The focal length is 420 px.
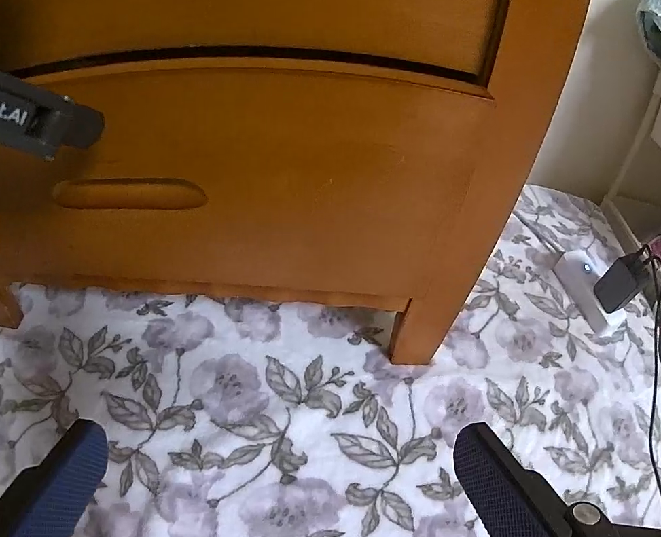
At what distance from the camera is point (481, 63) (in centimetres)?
19.1

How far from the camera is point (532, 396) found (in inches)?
14.70

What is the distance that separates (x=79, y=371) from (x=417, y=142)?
0.342 metres

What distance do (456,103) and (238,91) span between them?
0.111 meters

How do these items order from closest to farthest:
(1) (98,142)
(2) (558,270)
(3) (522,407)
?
(1) (98,142) → (3) (522,407) → (2) (558,270)

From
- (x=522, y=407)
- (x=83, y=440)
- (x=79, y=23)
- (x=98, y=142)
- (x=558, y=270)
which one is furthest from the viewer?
(x=558, y=270)

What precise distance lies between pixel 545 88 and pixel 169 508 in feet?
1.239

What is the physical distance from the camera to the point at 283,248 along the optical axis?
0.275 metres

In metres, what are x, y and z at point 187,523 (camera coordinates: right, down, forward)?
(-0.104, 0.194, 0.260)

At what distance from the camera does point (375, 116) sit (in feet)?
0.677

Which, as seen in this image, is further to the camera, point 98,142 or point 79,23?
point 98,142

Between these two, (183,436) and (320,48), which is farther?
(183,436)

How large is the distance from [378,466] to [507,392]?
154mm

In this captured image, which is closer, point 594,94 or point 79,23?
point 79,23

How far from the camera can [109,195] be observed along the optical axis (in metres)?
0.237

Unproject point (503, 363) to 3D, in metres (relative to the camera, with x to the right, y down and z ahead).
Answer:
(0.179, 0.094, 0.396)

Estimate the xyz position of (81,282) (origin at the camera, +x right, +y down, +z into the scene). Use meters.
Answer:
(-0.207, 0.009, 0.304)

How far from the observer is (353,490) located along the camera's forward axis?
298 millimetres

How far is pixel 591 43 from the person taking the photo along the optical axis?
478 mm

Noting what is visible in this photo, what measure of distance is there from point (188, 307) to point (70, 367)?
133 mm

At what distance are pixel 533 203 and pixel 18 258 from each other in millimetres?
669

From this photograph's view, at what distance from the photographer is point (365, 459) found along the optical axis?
0.317m

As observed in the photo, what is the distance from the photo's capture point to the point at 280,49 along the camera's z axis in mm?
190
